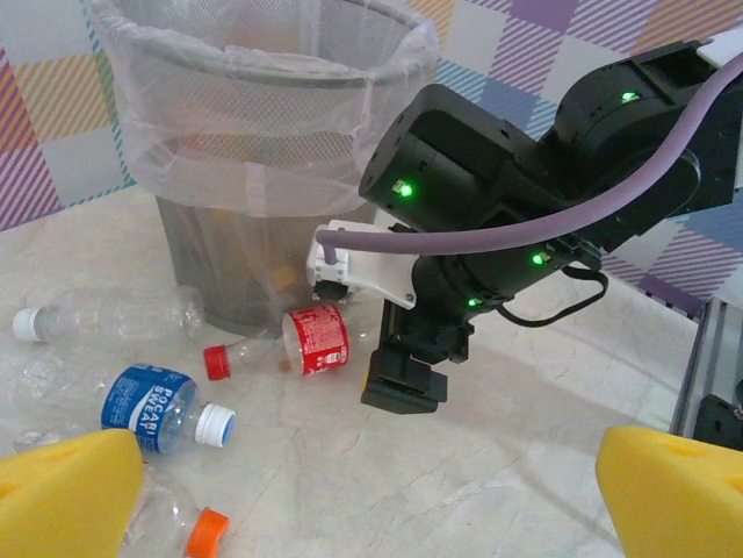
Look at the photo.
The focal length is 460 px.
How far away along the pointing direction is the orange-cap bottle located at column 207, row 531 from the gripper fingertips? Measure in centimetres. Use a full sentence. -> For the fingertips to be even with the orange-cap bottle located at column 207, row 531, the arm must advance 13.0 cm.
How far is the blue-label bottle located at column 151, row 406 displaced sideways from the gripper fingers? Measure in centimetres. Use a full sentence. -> The sideways correction needed to align the end effector with the blue-label bottle located at column 151, row 406 is 16.0 cm to the left.
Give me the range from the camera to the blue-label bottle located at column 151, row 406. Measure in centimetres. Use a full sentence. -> The z-distance from the camera to the blue-label bottle located at column 151, row 406 is 33.8 cm.
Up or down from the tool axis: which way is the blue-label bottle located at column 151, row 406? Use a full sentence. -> In the gripper's frame, pointing straight at the blue-label bottle located at column 151, row 406 requires the gripper to move down.
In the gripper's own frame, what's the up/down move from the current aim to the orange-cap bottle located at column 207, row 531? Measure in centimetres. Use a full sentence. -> The up/down offset of the orange-cap bottle located at column 207, row 531 from the tool axis, in the tool frame, is 21.2 cm down.
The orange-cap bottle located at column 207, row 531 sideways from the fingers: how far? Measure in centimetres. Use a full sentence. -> The lateral shift required before the jaws line up with the orange-cap bottle located at column 207, row 531 is 10.6 cm to the left.
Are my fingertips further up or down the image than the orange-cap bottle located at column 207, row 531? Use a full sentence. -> The fingertips are further up in the image.
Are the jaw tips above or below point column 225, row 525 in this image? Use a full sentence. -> The jaw tips appear above point column 225, row 525 in the image.
